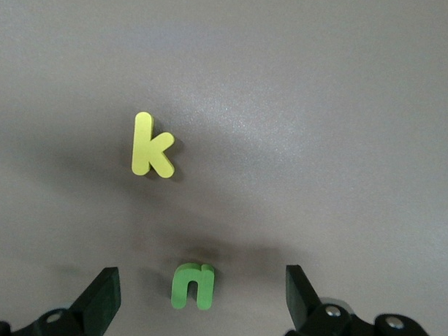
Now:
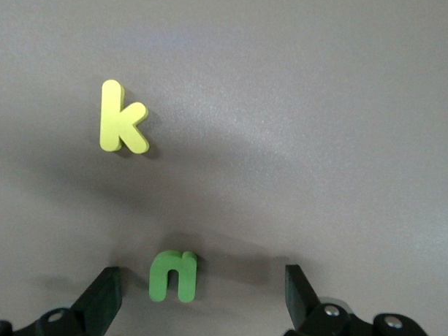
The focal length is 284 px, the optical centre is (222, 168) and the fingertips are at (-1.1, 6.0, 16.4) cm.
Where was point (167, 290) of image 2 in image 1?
[187, 298]
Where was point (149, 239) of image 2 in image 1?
[172, 251]
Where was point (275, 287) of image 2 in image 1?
[277, 288]
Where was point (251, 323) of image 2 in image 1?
[259, 327]
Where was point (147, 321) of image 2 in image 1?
[169, 325]
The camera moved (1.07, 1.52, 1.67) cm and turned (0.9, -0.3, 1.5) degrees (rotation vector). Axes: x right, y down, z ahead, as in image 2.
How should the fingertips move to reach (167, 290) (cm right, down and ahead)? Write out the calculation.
Same point in image 1: (187, 298)
Lens distortion: small
Corrected for the turn = (187, 298) rotated by (-0.9, 0.3, -1.5) degrees = (192, 304)
Shift in x = 192 - 167 = 25 px
Pixels from centre = 192 - 222 = -30 px
Depth = (focal length * move right - pixels from centre * move ahead) / shift = (284 * 1.07 - (-30) * 1.67) / 25 = (303.88 - (-50.1)) / 25 = 353.98 / 25 = 14.2 cm
Right of the camera = (x - centre x) * depth / focal length = (167 - 222) * 14.2 / 284 = -2.8 cm
Down from the camera = (y - centre y) * depth / focal length = (290 - 168) * 14.2 / 284 = 6.1 cm
From the fingertips = (right, down, depth) - fingertips = (-2.8, 6.1, 14.2) - (-1.1, 6.0, 16.4) = (-1.7, 0.1, -2.2) cm
Would closing now pinch that exact spot? yes
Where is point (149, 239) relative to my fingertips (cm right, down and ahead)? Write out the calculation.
Same point in image 1: (172, 251)
Lens distortion: small
Corrected for the turn = (172, 251) rotated by (-0.9, 0.3, -1.5) degrees = (176, 257)
Shift in x = 176 - 149 = 27 px
Pixels from centre = 176 - 222 = -46 px
Depth = (focal length * move right - pixels from centre * move ahead) / shift = (284 * 1.07 - (-46) * 1.67) / 27 = (303.88 - (-76.82)) / 27 = 380.7 / 27 = 14.1 cm
Right of the camera = (x - centre x) * depth / focal length = (149 - 222) * 14.1 / 284 = -3.6 cm
Down from the camera = (y - centre y) * depth / focal length = (239 - 168) * 14.1 / 284 = 3.5 cm
From the fingertips = (right, down, depth) - fingertips = (-3.6, 3.5, 14.1) - (-1.1, 6.0, 16.4) = (-2.5, -2.5, -2.3) cm
Would closing now pinch that exact spot? no
